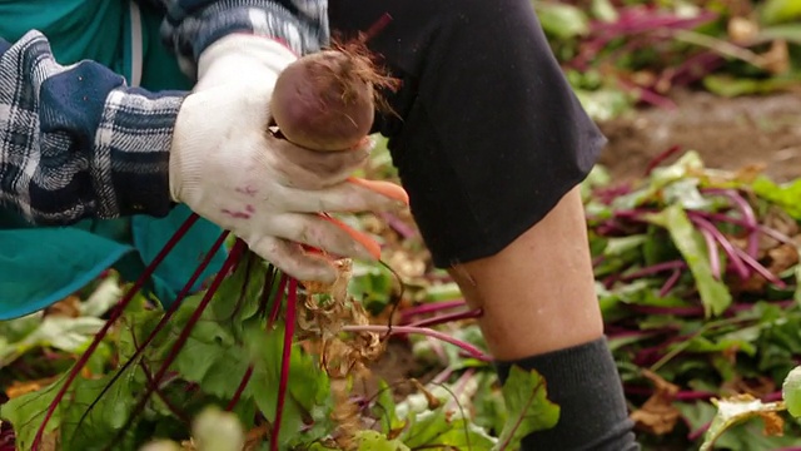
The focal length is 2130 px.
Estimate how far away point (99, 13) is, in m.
1.789
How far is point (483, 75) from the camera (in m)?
1.757
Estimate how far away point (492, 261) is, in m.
1.806
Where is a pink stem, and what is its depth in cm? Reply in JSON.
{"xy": [423, 332], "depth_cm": 177.9}
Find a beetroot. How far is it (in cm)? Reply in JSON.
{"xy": [328, 98], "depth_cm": 145.8}
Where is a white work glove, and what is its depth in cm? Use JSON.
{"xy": [268, 167], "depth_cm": 152.0}
